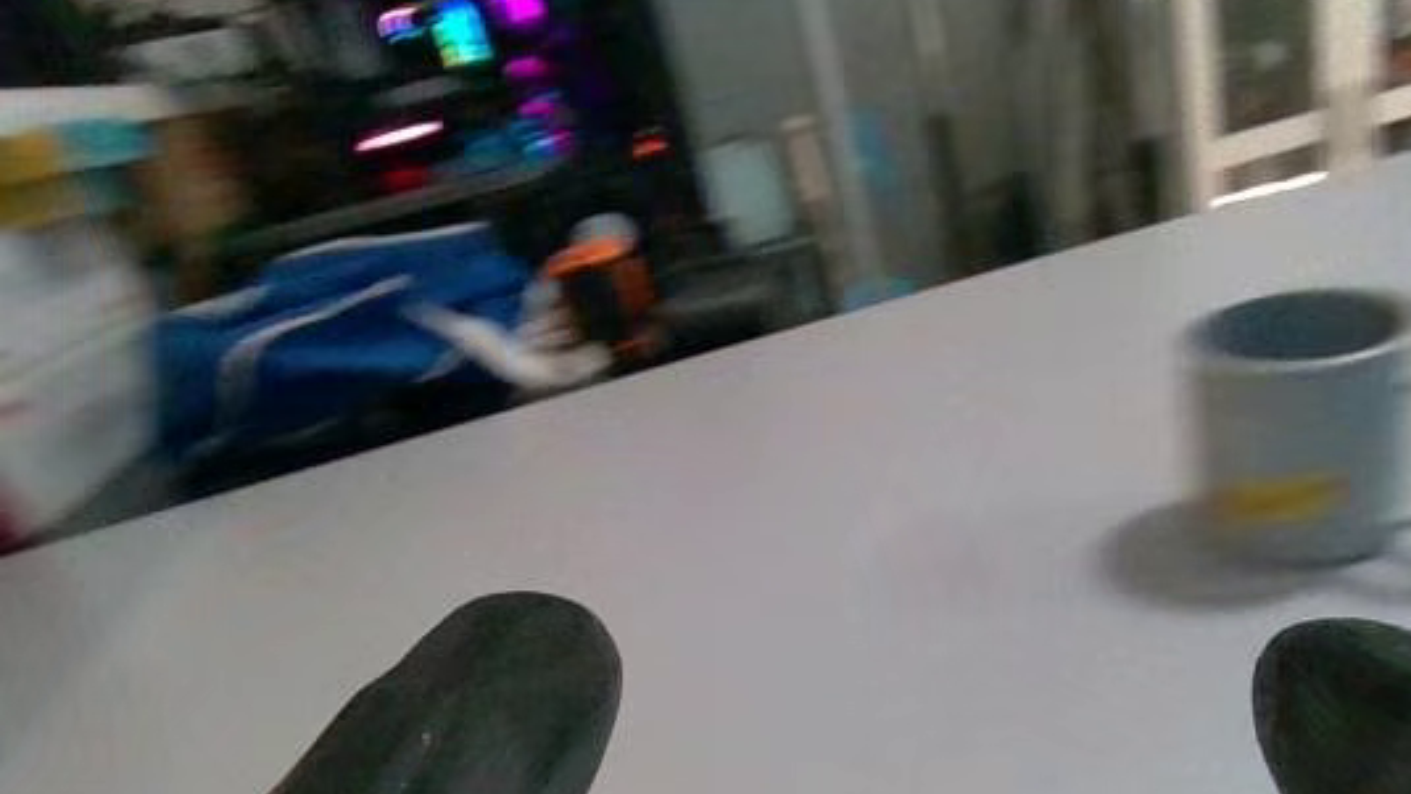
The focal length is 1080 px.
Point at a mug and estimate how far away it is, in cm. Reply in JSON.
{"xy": [1309, 423], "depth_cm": 34.4}
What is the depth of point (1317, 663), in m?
0.093
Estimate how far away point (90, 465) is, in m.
0.878
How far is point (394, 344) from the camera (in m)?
0.841
